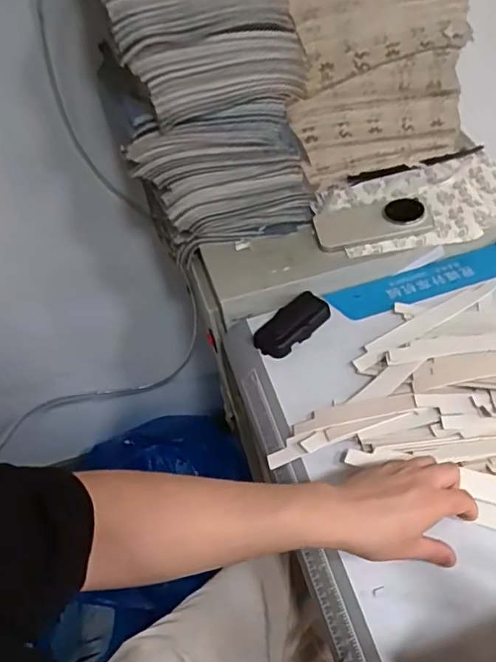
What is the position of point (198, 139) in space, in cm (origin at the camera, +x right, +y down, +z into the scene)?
(-5.2, -21.8, 72.5)

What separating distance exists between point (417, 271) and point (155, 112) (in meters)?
0.38

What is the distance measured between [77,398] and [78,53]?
0.66 m

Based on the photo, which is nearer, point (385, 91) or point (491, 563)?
point (491, 563)

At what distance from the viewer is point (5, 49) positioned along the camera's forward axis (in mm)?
724

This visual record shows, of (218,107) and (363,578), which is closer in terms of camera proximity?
(363,578)

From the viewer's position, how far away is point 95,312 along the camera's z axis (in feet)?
3.58

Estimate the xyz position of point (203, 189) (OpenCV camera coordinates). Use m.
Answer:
(-0.051, -0.170, 0.762)

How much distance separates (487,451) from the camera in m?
0.54

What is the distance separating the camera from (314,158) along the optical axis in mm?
857

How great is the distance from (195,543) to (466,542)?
0.27m

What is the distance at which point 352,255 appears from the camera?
0.77 m

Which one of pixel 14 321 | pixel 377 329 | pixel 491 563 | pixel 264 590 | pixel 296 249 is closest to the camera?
pixel 491 563

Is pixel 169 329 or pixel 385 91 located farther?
pixel 169 329

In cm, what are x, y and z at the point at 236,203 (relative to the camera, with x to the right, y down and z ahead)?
(-1.0, -16.0, 78.4)

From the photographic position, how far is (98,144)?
2.899 ft

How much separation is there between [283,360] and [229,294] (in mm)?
112

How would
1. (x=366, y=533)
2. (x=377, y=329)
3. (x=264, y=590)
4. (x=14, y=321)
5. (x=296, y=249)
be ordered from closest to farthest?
(x=366, y=533) → (x=264, y=590) → (x=377, y=329) → (x=296, y=249) → (x=14, y=321)

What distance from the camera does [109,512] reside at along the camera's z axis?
39.6cm

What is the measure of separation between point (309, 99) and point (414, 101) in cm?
15.4

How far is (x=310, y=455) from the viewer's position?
0.59 metres

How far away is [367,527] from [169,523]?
0.530ft

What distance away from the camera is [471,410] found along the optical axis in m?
0.57
